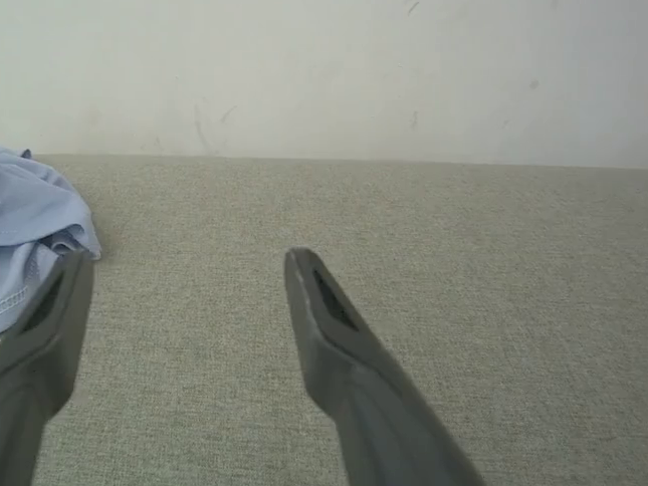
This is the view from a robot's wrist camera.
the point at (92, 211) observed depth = 373 mm
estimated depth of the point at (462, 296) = 331 mm
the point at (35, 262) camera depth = 290 mm
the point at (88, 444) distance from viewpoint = 227 mm
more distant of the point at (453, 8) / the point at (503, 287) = the point at (453, 8)
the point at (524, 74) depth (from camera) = 611 mm
